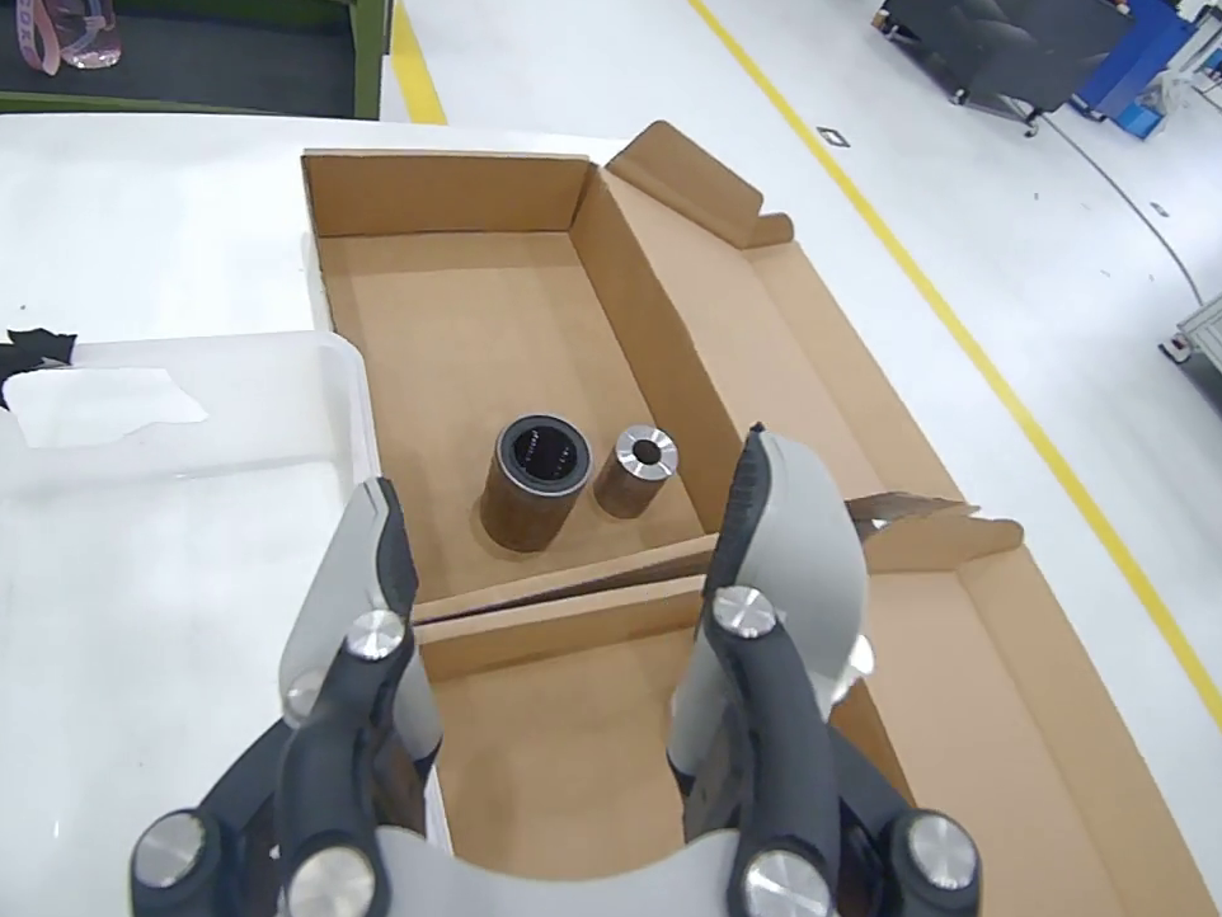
1. 60 millimeters: is the bored bushing at (541, 459) wider than that? (Y/N)
N.
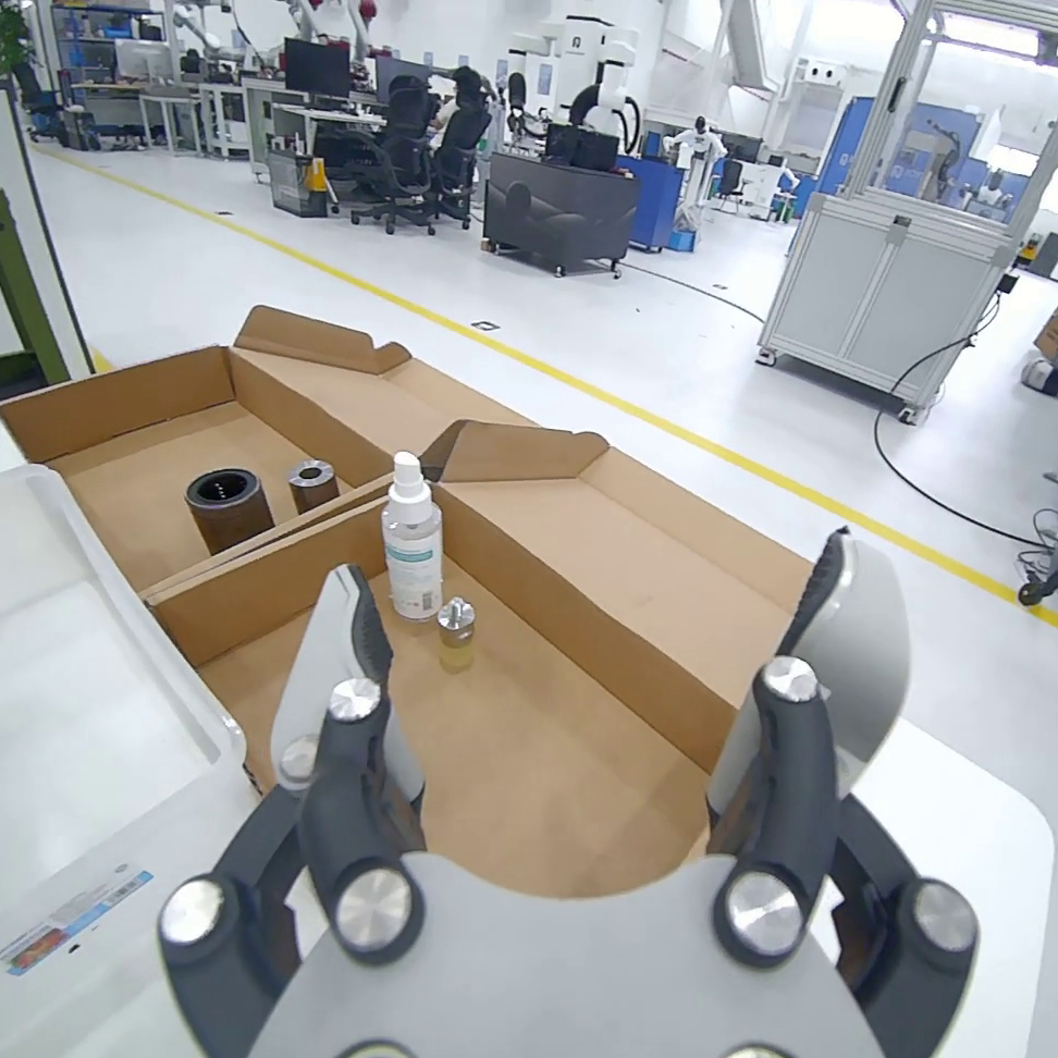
2. 16 millimeters: is the white bottle wider than that? (Y/N)
Y.
